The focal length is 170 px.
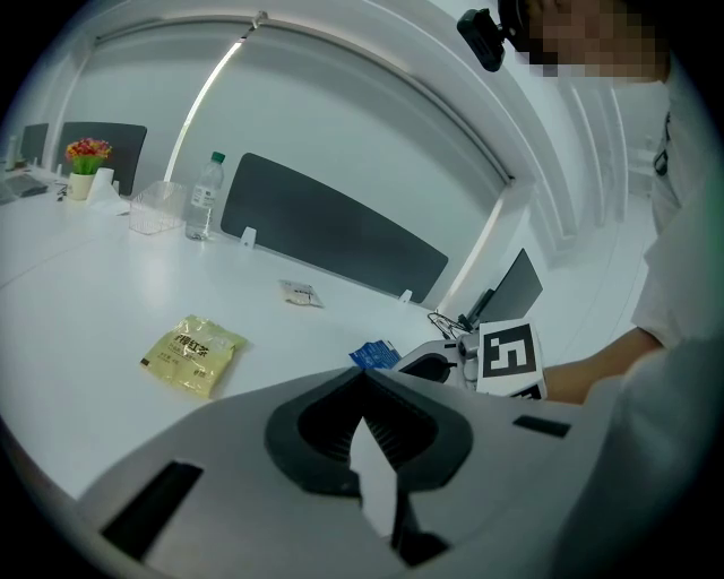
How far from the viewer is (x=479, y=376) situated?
13.4 centimetres

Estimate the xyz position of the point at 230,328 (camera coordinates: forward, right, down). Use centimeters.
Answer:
(19.5, -17.8, 5.8)

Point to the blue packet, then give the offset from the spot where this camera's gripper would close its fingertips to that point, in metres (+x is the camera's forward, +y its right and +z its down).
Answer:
(372, 353), offset (0.175, 0.011, 0.064)

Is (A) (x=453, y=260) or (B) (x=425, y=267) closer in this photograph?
(B) (x=425, y=267)

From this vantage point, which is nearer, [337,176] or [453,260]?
[337,176]

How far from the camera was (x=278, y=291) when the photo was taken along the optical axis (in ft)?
1.098

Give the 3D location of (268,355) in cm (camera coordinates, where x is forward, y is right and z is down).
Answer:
(19.5, -11.9, 9.0)

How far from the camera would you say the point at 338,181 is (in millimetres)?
687

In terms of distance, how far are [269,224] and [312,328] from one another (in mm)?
341

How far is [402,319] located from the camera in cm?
51.7

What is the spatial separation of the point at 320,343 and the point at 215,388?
0.162 m

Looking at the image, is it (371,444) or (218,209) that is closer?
(371,444)

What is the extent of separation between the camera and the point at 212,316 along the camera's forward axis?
192 millimetres

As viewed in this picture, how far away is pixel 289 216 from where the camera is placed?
0.444m

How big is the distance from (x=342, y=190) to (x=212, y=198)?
53.4 centimetres

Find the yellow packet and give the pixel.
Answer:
[191,355]

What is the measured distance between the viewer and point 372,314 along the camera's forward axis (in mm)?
451

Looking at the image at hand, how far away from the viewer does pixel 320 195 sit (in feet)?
1.449

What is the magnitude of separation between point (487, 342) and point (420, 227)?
2.739 ft
